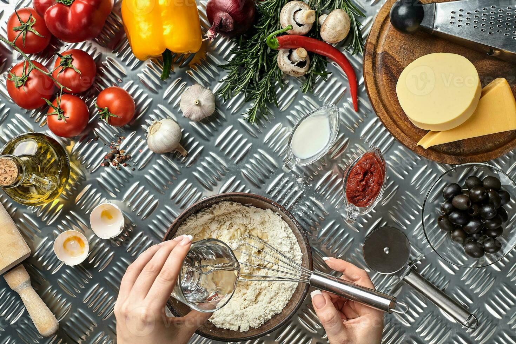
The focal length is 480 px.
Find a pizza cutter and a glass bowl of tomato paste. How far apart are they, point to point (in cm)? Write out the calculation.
Pizza cutter: at (396, 260), depth: about 69.7 cm
Glass bowl of tomato paste: at (364, 184), depth: about 66.8 cm
Gap in the image plane: about 12.3 cm
Depth gap = 69.7 - 66.8 = 2.9 cm
Straight-line distance = sqrt(gap in the image plane^2 + depth gap^2) = sqrt(12.3^2 + 2.9^2) = 12.6 cm
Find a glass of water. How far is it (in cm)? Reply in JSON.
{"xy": [207, 276], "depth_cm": 57.9}
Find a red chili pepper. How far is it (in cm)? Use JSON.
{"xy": [317, 50], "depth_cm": 67.2}
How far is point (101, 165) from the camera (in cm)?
71.2
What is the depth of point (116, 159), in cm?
70.6
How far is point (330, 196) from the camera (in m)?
0.710
